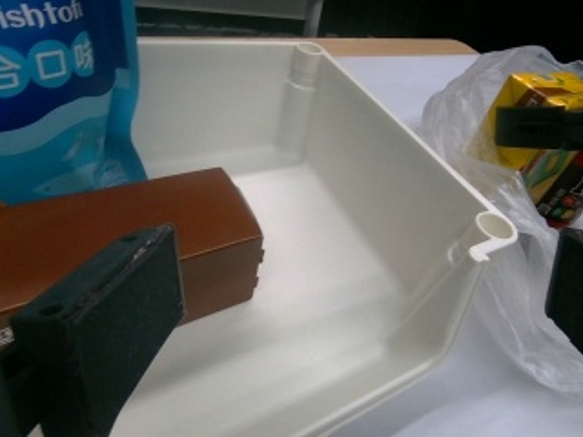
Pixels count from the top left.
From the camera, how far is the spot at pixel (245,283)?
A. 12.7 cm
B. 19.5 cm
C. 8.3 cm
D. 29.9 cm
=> B
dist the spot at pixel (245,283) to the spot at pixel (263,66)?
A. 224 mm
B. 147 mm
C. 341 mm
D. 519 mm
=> B
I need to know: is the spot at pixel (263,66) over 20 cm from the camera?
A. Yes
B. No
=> A
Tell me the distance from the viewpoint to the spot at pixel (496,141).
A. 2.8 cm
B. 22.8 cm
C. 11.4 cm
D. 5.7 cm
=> B
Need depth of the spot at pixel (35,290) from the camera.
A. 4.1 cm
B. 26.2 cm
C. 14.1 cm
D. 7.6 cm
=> C
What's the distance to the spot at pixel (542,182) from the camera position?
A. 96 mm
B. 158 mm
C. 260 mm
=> C
